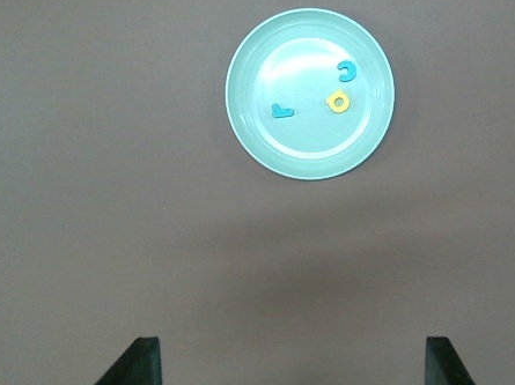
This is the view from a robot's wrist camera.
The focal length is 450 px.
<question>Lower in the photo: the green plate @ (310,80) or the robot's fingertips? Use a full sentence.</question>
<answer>The robot's fingertips are lower in the photo.</answer>
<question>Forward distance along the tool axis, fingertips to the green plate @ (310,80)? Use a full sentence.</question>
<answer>In the pointing direction, the distance still to close between the jaws and the green plate @ (310,80) is 39.0 cm.</answer>
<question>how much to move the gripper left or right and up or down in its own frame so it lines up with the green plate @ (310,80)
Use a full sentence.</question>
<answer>The in-plane displacement from the gripper axis to the green plate @ (310,80) amounts to 0.5 cm to the left and 14.5 cm up.</answer>
